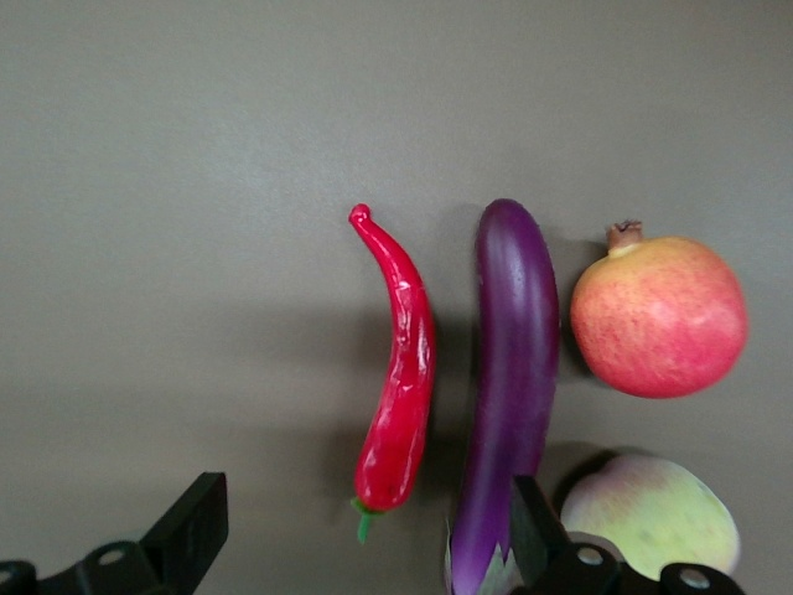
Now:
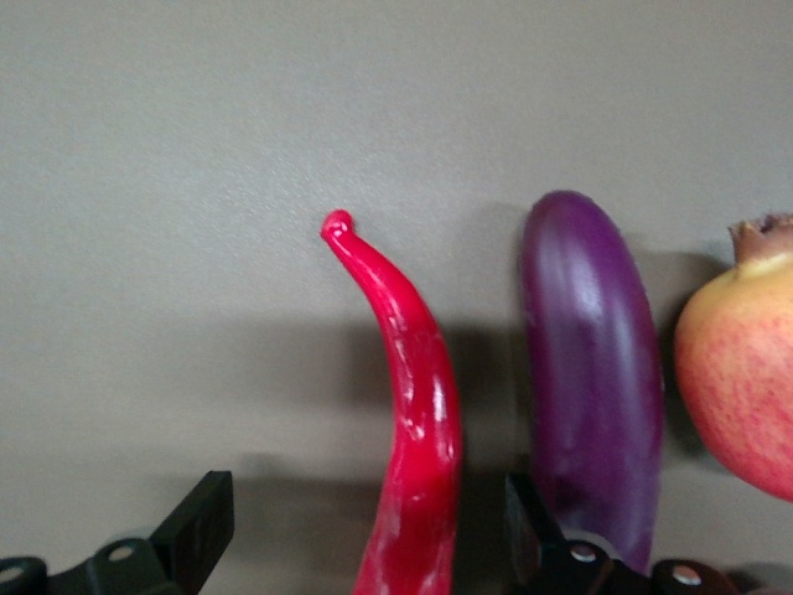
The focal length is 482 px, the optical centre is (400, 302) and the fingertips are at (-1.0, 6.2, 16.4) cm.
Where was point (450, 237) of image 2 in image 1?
[433, 224]
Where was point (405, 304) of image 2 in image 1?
[403, 267]
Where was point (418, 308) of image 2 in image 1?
[411, 270]
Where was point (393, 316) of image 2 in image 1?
[395, 275]
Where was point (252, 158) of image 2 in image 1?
[304, 166]
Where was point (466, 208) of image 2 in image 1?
[444, 206]
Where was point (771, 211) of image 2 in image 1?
[630, 218]
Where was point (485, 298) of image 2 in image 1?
[454, 265]
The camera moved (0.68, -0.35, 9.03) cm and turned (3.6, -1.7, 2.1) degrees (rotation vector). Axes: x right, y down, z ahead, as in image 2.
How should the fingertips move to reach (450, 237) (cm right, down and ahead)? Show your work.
Same point in image 1: (433, 224)
Lens distortion: small
Without the rotation = (433, 224) rotated by (-3.6, 1.7, -2.1) degrees = (445, 253)
Parallax in y = 253 - 237 = 16 px
Pixels from centre = 253 - 302 = -49 px
Depth = (focal length * move down - pixels from centre * move ahead) / parallax = (482 * (-0.35) - (-49) * 9.03) / 16 = (-168.7 - (-442.47)) / 16 = 273.77 / 16 = 17.1 cm
Right of the camera = (x - centre x) * depth / focal length = (450 - 400) * 17.1 / 482 = 1.8 cm
Down from the camera = (y - centre y) * depth / focal length = (237 - 302) * 17.1 / 482 = -2.3 cm
Offset = (right, down, depth) - fingertips = (1.8, -2.3, 17.1) - (-1.0, 6.2, 16.4) = (2.8, -8.5, 0.7) cm
Between the fingers? no
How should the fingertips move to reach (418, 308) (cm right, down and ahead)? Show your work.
Same point in image 1: (411, 270)
Lens distortion: small
Without the rotation = (411, 270) rotated by (-3.6, 1.7, -2.1) degrees = (425, 300)
Parallax in y = 300 - 308 = -8 px, too small to triangulate
Estimated depth ≈ 16.2 cm
Right of the camera = (x - centre x) * depth / focal length = (418 - 400) * 16.2 / 482 = 0.6 cm
Down from the camera = (y - centre y) * depth / focal length = (308 - 302) * 16.2 / 482 = 0.2 cm
Offset = (right, down, depth) - fingertips = (0.6, 0.2, 16.2) - (-1.0, 6.2, 16.4) = (1.6, -6.0, -0.2) cm
Between the fingers? no
